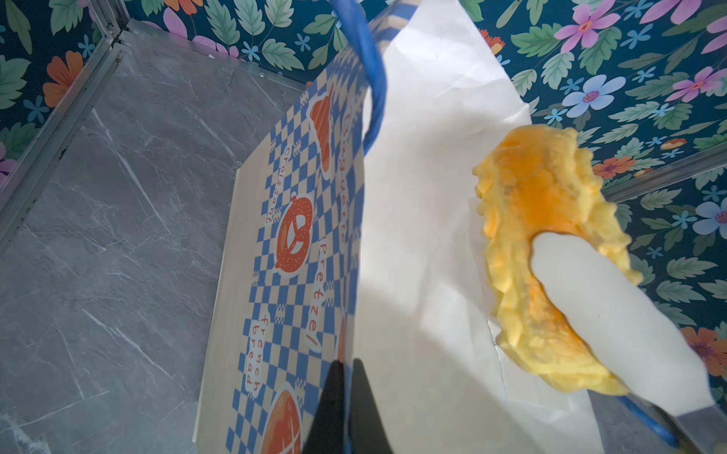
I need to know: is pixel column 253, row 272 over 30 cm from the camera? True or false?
false
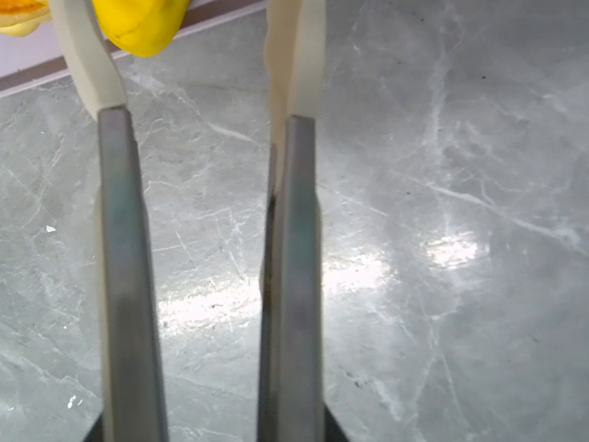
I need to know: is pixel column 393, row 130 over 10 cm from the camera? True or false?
true
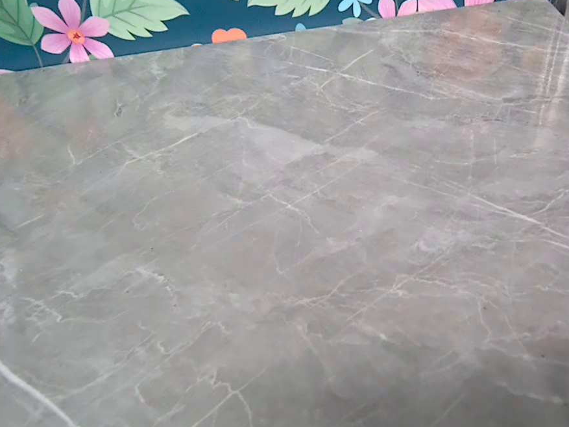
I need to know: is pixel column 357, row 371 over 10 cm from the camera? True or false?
true
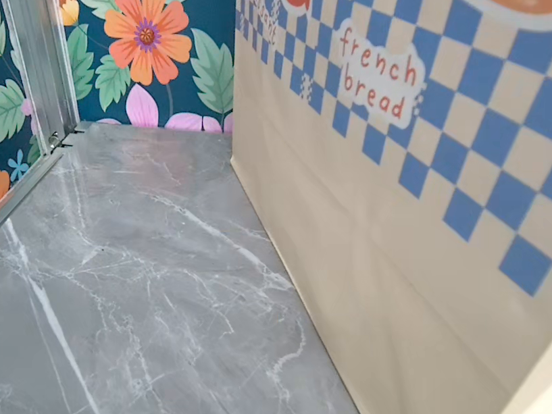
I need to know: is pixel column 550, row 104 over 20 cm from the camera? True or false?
false
